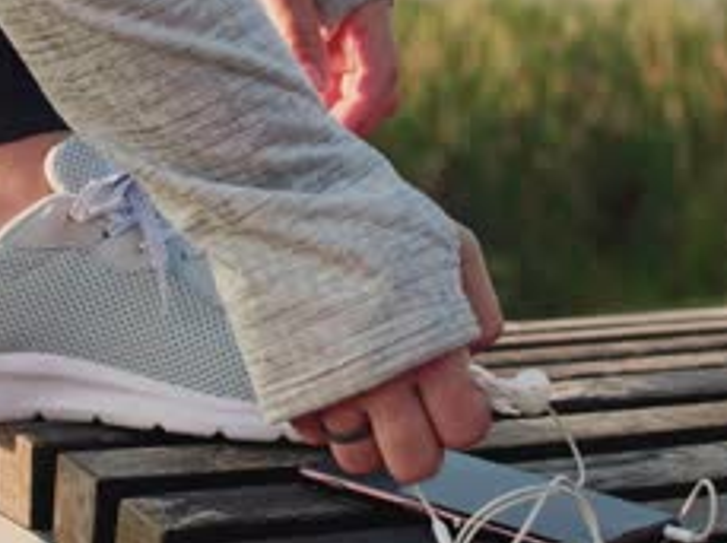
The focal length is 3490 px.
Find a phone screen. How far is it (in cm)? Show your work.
Pixel: (493, 484)
Opposite edges: (300, 468), (674, 522)
Apparent size = sqrt((674 - 300)^2 + (522 - 468)^2) = 378 px
Actual size: about 16.2 cm
Distance from the camera = focal length * actual size / apparent size = 3490 * 16.2 / 378 = 149.6 cm
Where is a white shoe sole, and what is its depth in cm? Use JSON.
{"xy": [26, 392], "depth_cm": 163.6}
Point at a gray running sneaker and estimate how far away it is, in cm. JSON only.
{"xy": [39, 319], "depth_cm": 162.3}
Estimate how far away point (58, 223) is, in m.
1.626
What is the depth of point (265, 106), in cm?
140.3
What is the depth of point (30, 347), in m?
1.629
